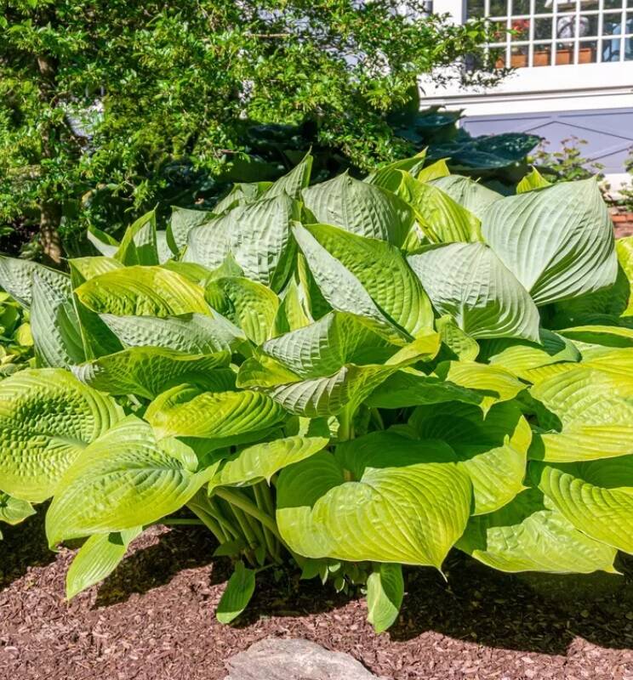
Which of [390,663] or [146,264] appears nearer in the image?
[390,663]

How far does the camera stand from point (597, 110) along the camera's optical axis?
11.3 metres

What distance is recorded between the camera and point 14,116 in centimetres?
467

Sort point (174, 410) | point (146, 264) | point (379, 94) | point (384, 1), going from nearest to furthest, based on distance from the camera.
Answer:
point (174, 410) < point (146, 264) < point (379, 94) < point (384, 1)

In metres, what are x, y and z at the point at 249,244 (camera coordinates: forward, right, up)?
(1.63, -0.15, 0.22)

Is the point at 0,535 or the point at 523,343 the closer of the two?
the point at 523,343

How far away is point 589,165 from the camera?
11.1m

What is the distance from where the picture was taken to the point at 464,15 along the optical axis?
11219mm

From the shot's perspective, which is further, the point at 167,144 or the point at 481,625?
the point at 167,144

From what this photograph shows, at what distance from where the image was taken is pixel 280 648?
165cm

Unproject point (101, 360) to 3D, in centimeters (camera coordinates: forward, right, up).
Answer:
(137, -41, -4)

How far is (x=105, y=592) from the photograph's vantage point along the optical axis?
2006 mm

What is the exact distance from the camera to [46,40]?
3.50 metres

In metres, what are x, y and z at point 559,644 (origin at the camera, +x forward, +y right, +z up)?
(1.67, 0.57, -0.71)

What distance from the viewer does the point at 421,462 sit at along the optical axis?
1.44m

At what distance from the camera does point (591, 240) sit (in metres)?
1.52

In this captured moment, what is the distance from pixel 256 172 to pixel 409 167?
135 inches

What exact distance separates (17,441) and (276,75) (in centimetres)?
281

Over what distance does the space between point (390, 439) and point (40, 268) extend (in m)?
0.92

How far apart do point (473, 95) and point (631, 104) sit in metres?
2.47

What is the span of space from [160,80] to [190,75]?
243 mm

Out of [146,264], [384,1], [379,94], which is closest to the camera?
[146,264]

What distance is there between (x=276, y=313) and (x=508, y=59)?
38.6 ft
